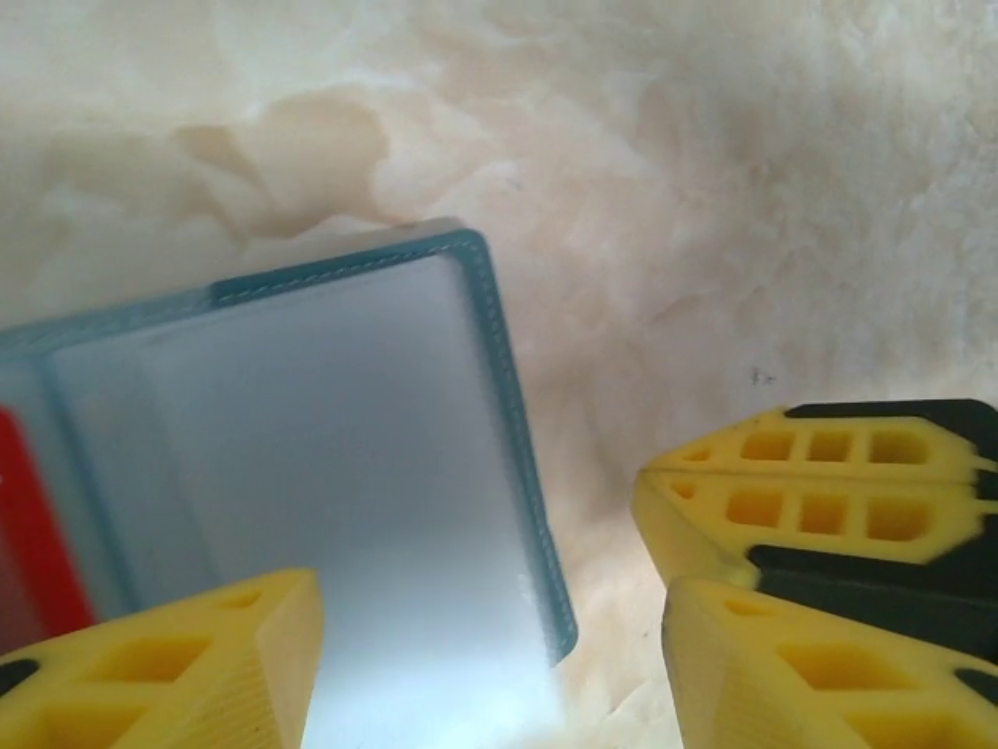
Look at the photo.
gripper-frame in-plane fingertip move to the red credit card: left 6.8cm and up 1.0cm
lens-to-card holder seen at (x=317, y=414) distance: 11.5cm
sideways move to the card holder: left 3.3cm
